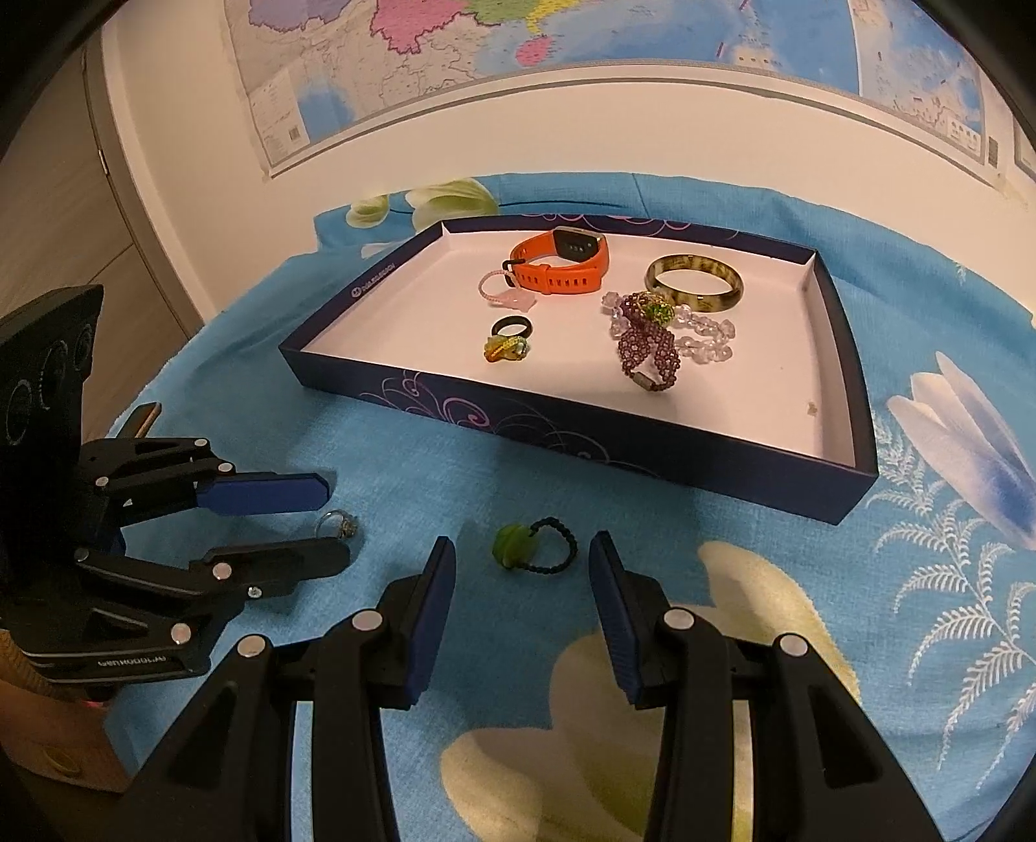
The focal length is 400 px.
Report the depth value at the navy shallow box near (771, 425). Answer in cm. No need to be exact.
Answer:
14 cm.
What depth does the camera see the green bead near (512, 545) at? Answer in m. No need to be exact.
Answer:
0.13 m.
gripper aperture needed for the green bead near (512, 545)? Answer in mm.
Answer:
14 mm.
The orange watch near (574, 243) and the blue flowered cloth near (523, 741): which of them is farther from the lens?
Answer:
The orange watch.
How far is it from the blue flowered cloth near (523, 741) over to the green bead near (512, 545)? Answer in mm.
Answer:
63 mm.
